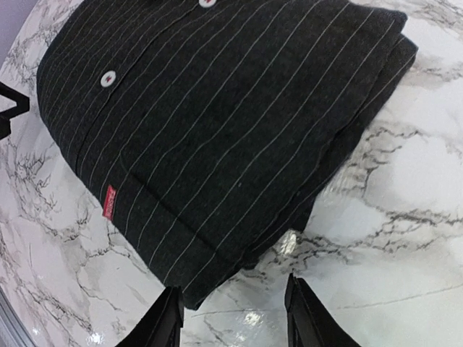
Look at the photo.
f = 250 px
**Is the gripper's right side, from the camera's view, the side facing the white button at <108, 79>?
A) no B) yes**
A)

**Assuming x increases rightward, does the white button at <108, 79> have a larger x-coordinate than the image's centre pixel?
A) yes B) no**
B)

